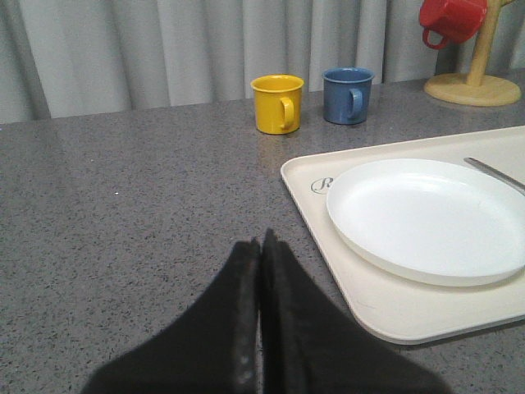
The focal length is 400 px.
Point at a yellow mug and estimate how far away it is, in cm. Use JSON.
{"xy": [277, 92], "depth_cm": 55.1}
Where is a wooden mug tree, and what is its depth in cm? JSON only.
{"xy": [478, 89], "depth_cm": 69.5}
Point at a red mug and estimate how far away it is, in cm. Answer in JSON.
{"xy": [456, 20], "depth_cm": 61.8}
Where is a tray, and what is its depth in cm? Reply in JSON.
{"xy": [404, 311], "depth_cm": 29.6}
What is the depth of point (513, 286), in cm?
31.2
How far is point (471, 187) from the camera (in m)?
0.42
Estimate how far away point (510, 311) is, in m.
0.29
